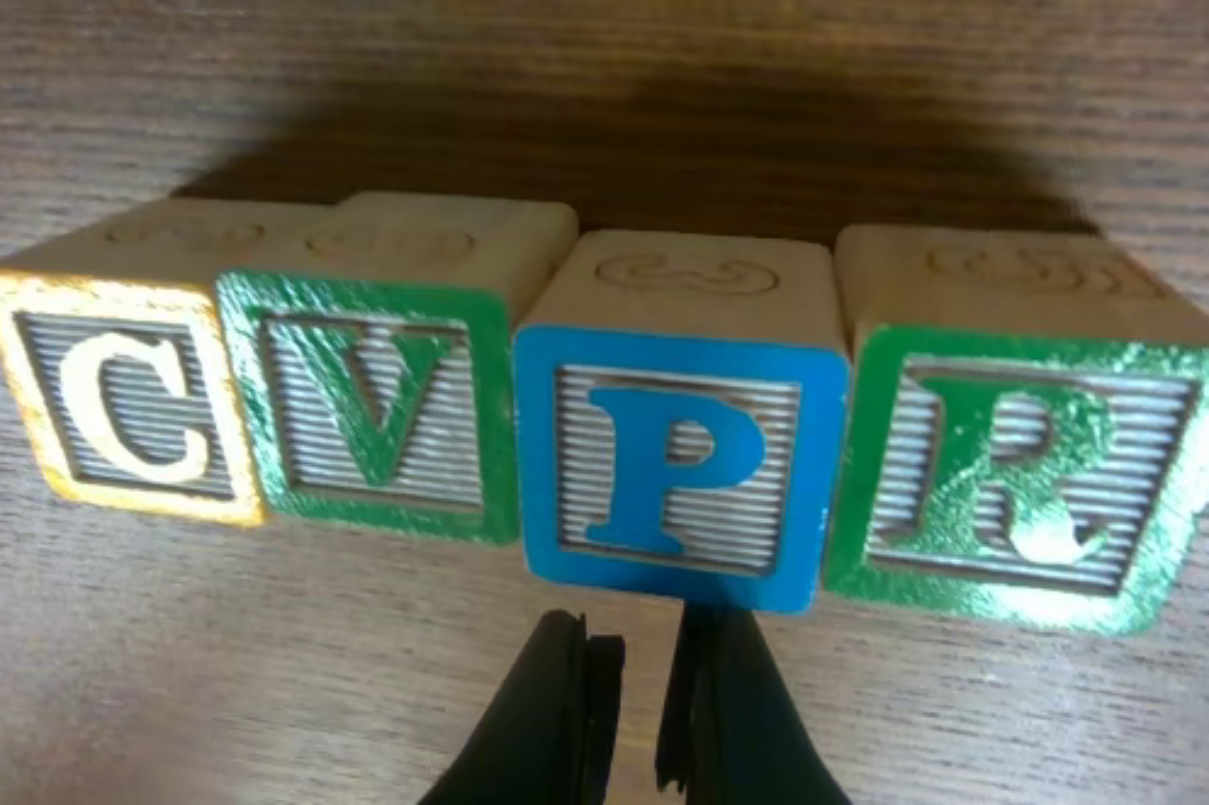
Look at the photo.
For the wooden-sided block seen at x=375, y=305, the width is 3 cm.
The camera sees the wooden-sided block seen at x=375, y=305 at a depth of 7 cm.
